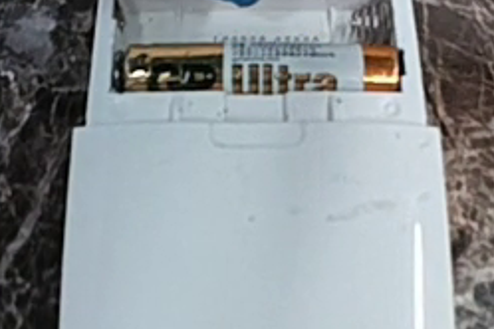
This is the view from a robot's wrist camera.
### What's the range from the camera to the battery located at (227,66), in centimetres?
10.0 cm

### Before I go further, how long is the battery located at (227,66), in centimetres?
4.3 cm

